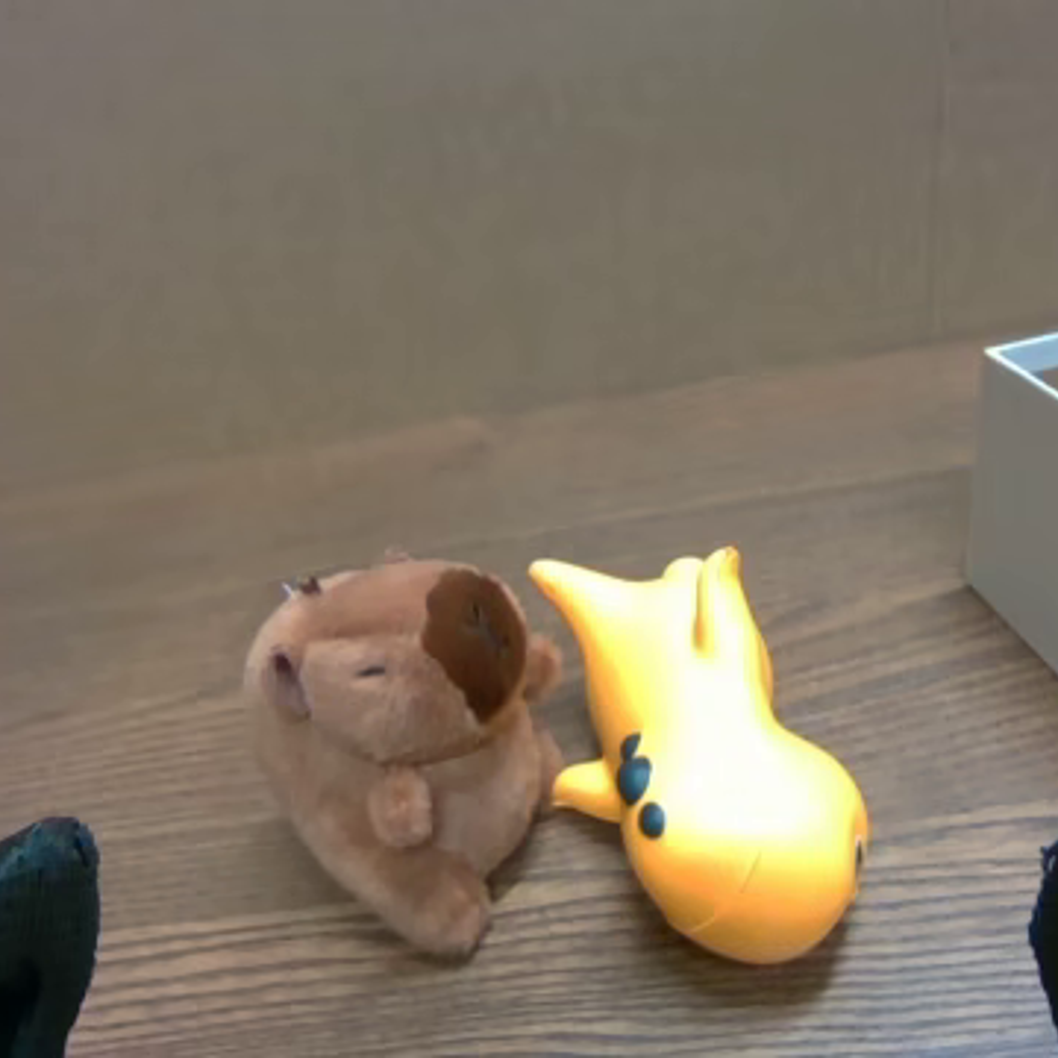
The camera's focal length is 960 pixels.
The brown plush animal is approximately 9.7 cm in width.
